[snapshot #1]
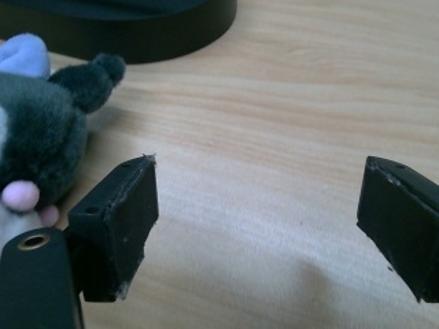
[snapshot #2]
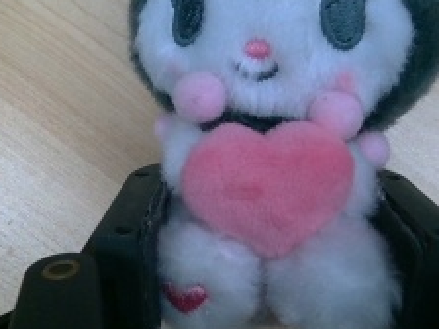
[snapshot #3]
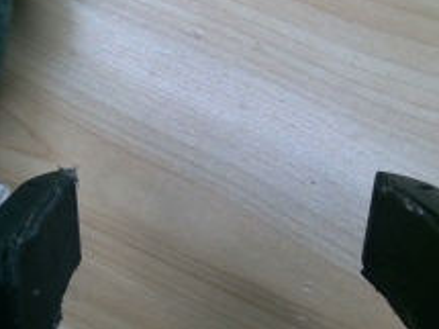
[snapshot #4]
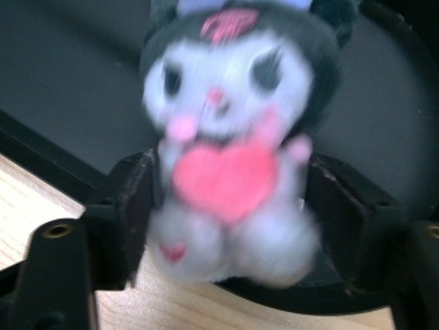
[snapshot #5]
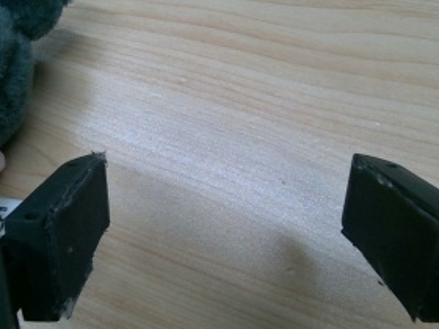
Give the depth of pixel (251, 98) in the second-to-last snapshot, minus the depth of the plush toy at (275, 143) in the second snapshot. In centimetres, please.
2.2 centimeters
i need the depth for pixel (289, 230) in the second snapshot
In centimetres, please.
approx. 6.3 centimeters
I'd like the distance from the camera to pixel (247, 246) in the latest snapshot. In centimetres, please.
approx. 11.8 centimeters
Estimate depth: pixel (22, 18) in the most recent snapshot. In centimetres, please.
approx. 11.0 centimeters
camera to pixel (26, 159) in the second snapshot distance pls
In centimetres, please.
approx. 14.5 centimeters
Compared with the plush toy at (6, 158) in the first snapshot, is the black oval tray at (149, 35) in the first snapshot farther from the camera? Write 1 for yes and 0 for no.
1
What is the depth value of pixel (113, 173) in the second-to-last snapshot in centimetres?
approx. 8.2 centimeters
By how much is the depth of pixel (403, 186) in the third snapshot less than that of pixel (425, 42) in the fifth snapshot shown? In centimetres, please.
7.5 centimeters
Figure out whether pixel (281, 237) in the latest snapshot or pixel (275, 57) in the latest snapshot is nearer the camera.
pixel (281, 237) in the latest snapshot
